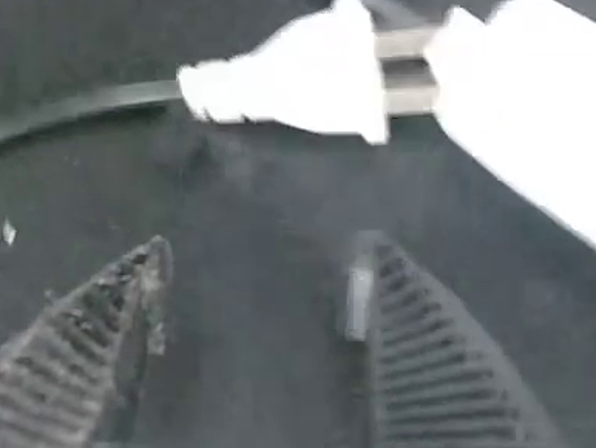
**Question:** Guess how far the spot at <193, 407> is from the lens. Give it in mm. Leave out the unit.
**Answer:** 157

**Question:** The spot at <0, 413> or the spot at <275, 315>: which one is nearer the camera?
**Answer:** spot at <0, 413>

**Question:** Does the spot at <44, 25> or the spot at <277, 400> sit farther from the camera?
**Answer:** spot at <277, 400>

